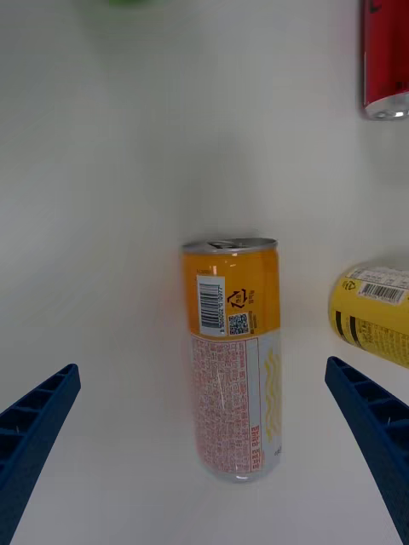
The spot at (380, 520) — depth (centimetres)? Just the number. -> 32.7
Find out if the spot at (373, 326) is farther than 27 centimetres from the camera -> no
From where the camera is, is the spot at (122, 50) the more distant one compared to the spot at (387, 281)? -> no
Can you estimate how far the spot at (373, 326) is from the spot at (185, 107) (centimetres)? Just the number. -> 17.8
What's the camera's distance to the spot at (185, 107) (centimetres)? Just the number. -> 18.7
Pick the nearer of the spot at (94, 176) and the spot at (211, 190). -> spot at (94, 176)
How far is it from the spot at (380, 520) over to the spot at (122, 50) (centimetres)? Just the number. -> 44.8
Length of the straight line joining the spot at (211, 190) and the spot at (387, 281) (centimetres)? Just the number. -> 13.0
